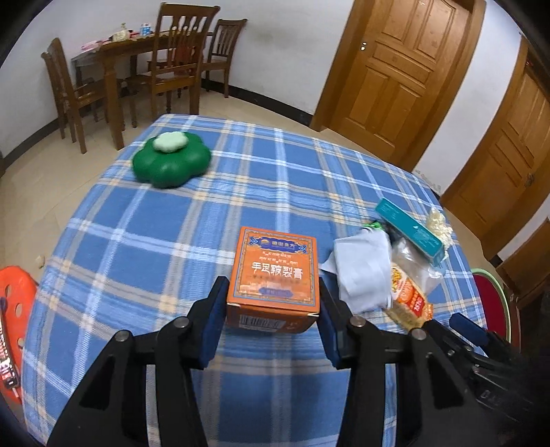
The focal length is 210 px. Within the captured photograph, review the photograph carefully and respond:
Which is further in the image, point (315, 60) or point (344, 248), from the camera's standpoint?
point (315, 60)

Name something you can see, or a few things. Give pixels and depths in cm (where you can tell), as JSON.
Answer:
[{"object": "green flower-shaped container", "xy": [172, 165], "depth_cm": 19.3}, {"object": "table", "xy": [111, 94]}, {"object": "blue plaid tablecloth", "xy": [172, 241], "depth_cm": 16.8}, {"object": "orange box", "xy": [275, 279], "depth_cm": 10.2}]

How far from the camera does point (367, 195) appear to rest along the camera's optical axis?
27.7cm

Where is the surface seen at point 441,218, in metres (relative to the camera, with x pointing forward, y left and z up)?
(0.227, -0.238, 0.013)

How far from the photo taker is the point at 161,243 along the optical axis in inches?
6.46

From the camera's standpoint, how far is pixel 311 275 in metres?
0.106

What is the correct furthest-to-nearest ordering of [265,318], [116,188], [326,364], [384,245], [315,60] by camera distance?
[315,60] → [116,188] → [384,245] → [326,364] → [265,318]

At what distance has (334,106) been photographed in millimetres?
1673

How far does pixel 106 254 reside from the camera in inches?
5.60

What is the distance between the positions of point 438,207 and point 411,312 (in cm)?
29.7

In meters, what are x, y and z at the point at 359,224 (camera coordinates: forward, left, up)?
(0.233, -0.102, 0.004)

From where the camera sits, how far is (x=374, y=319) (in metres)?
0.161

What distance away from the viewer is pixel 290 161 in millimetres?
285

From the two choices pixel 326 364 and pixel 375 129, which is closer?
pixel 326 364

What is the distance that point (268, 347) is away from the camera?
0.436 ft

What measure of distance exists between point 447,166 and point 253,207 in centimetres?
182.9

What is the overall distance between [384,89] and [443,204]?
1.133 metres

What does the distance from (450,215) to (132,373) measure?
7.515 feet
